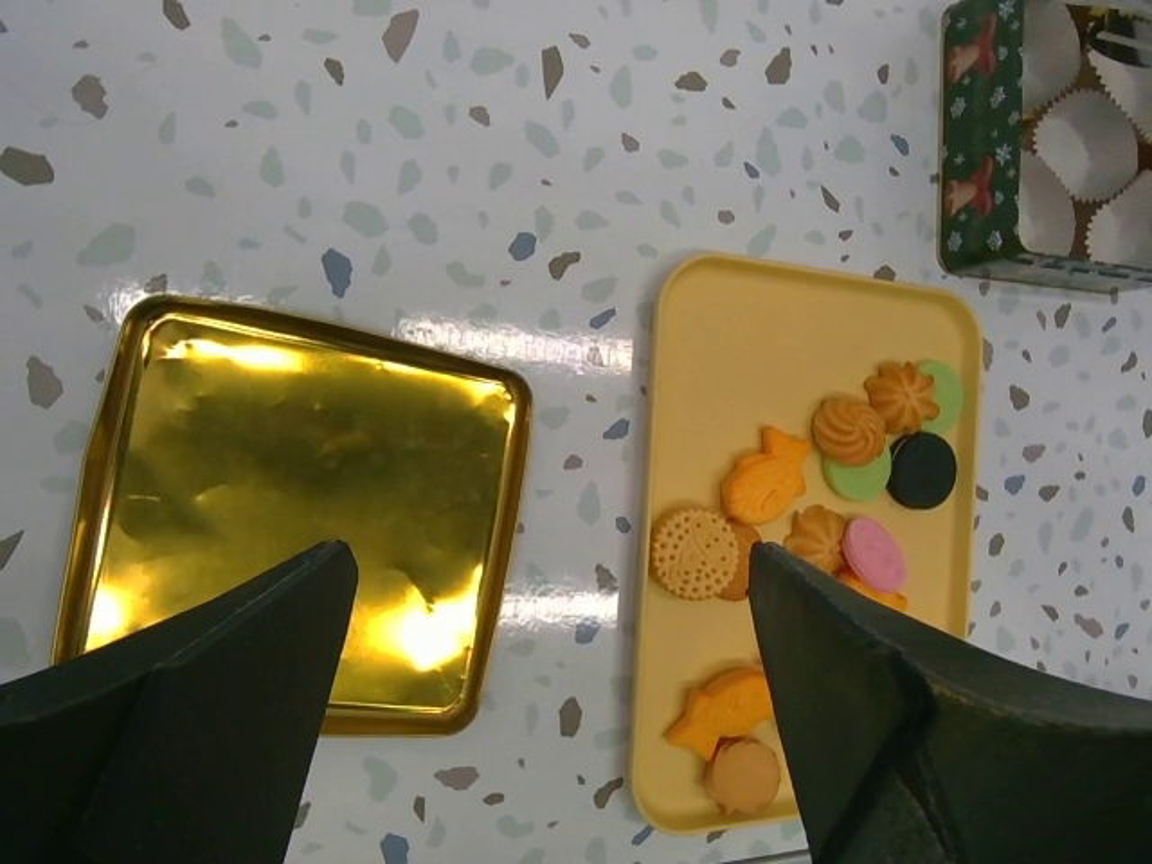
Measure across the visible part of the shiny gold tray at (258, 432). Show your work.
True size ~ 18.2 cm
Edges: (83, 473), (505, 567)
Size in the image = sqrt((505 - 83)**2 + (567 - 473)**2) = 432 px
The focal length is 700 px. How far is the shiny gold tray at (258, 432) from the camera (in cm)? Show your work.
Distance from the camera = focal length * true size / size in the image = 700 * 18.2 / 432 = 29.5 cm
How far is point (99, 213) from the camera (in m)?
0.287
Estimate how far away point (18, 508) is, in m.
0.279
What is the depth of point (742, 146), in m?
0.386
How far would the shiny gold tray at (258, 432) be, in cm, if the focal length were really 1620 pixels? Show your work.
Distance from the camera = focal length * true size / size in the image = 1620 * 18.2 / 432 = 68.2 cm
